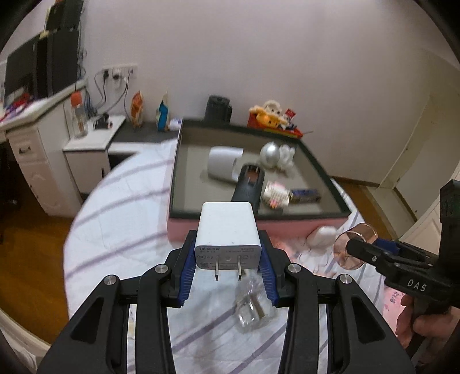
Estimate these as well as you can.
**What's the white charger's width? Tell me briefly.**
From the image, the width of the white charger is estimated at 1.4 inches.

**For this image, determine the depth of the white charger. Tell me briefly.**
From the lens, the white charger is about 3.7 inches away.

